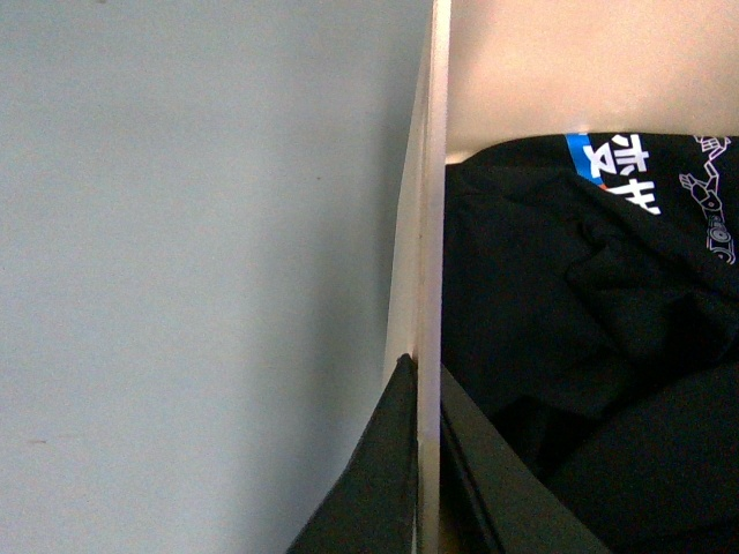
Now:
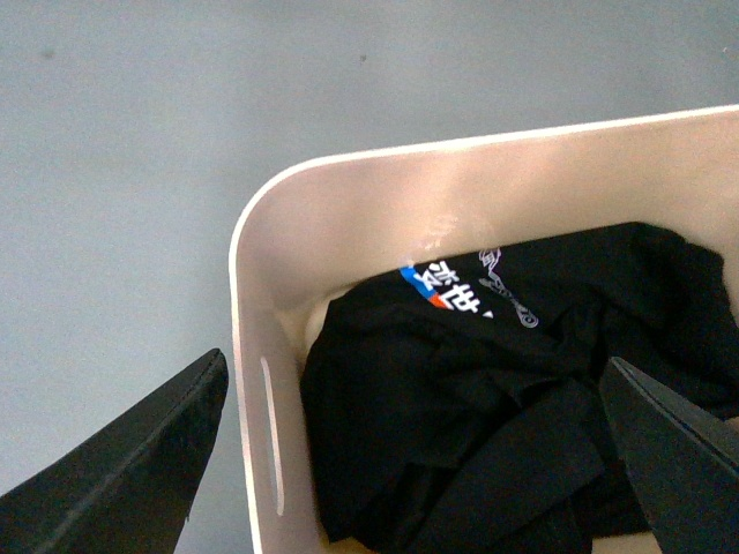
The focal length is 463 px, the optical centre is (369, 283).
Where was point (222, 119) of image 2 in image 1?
[290, 77]
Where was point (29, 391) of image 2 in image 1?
[105, 374]
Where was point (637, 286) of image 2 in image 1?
out of view
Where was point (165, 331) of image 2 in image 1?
[241, 312]
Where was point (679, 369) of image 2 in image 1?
out of view
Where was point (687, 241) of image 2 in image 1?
out of view
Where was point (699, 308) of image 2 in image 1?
out of view
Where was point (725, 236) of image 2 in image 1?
out of view
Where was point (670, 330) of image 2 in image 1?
out of view
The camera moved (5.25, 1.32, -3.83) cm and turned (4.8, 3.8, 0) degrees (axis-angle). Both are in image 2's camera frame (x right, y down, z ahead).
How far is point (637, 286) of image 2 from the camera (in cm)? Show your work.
Same point in image 1: out of view, so can't triangulate
Depth ≈ 37.9 cm
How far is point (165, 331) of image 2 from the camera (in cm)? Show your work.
Same point in image 1: (241, 312)
Lens distortion: small
With the camera's turn undone = (241, 312) rotated by (-4.8, -3.8, 0) degrees = (206, 352)
Parallax in x = 206 - 165 = 41 px
Pixels from centre = 206 - 369 = -163 px
Depth = (focal length · move right - pixels from centre · move ahead) / parallax = (463 · 5.25 - (-163) · (-3.83)) / 41 = (2430.75 - 624.29) / 41 = 1806.46 / 41 = 44.1 cm
